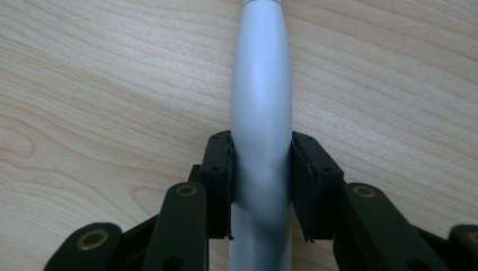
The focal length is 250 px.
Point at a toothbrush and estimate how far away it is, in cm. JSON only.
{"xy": [259, 248], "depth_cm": 8.3}
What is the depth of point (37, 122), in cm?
11.9
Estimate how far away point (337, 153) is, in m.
0.111
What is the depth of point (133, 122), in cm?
11.7
